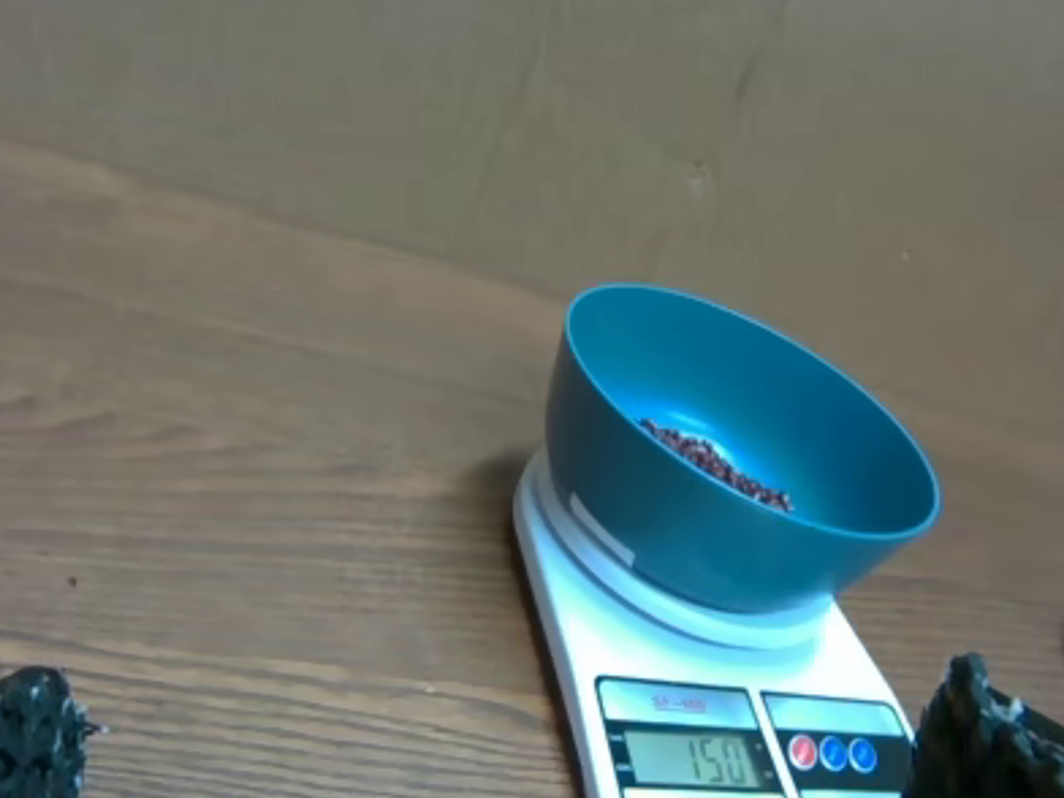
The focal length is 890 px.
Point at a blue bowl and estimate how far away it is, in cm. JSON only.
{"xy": [669, 362], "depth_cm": 43.6}
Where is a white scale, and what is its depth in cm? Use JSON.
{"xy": [742, 734], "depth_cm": 32.2}
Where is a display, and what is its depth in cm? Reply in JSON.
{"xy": [677, 758], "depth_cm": 30.2}
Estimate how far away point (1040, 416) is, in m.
0.820
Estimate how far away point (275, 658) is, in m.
0.297
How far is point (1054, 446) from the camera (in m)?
0.809
